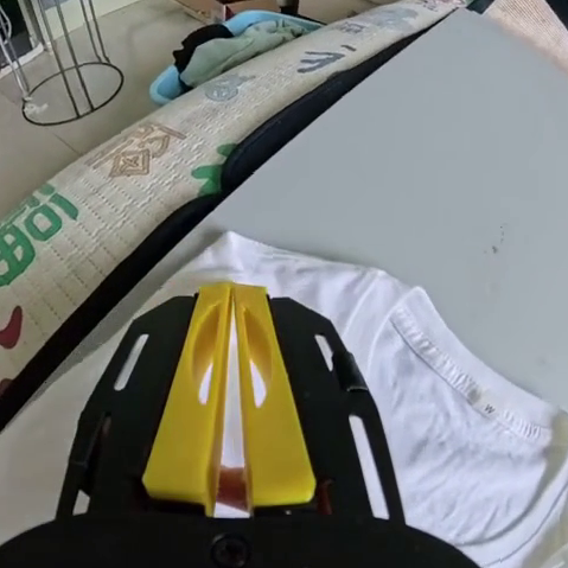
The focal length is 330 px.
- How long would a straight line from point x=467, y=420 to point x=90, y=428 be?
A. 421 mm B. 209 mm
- B. 209 mm
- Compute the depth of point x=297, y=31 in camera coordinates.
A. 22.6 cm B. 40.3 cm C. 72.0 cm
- C. 72.0 cm
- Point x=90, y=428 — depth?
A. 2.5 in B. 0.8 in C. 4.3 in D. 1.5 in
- A. 2.5 in
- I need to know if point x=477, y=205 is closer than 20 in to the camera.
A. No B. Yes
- B. Yes
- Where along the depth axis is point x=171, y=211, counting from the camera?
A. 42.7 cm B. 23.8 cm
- B. 23.8 cm
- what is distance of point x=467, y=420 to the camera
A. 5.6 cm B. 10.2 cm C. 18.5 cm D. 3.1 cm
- C. 18.5 cm
